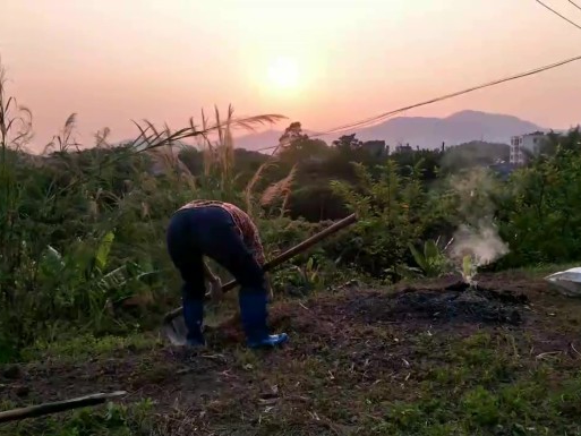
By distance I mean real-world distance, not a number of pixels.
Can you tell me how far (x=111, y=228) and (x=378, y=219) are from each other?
458 centimetres

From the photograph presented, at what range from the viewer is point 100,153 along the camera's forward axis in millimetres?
5829

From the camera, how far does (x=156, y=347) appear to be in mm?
5385

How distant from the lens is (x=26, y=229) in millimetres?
5605

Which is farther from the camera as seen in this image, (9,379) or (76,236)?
(76,236)

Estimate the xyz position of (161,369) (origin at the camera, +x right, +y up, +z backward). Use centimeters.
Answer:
(-76, -89, -450)

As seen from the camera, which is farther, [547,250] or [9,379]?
[547,250]

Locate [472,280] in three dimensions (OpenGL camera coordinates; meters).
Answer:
(1.83, -0.62, -7.61)

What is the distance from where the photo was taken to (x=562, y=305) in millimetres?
6304

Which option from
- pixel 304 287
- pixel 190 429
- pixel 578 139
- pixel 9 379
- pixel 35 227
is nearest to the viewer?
pixel 190 429

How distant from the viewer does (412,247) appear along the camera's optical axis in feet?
31.6

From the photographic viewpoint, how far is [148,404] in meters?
3.87

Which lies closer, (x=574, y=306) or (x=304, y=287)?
(x=574, y=306)

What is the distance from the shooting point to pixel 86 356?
532 cm

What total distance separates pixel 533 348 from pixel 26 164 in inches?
148

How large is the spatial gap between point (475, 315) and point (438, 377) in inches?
59.3

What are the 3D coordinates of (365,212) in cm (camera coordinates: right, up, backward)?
(96, 7, -979)

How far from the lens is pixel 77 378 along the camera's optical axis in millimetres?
4579

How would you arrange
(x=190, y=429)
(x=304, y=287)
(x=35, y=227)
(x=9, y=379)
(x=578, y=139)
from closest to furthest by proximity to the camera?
(x=190, y=429)
(x=9, y=379)
(x=35, y=227)
(x=304, y=287)
(x=578, y=139)

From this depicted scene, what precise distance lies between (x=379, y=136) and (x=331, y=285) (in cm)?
1578

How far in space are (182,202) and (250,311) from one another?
8.17 ft

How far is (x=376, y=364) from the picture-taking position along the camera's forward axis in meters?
4.59

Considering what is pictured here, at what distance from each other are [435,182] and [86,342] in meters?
6.64
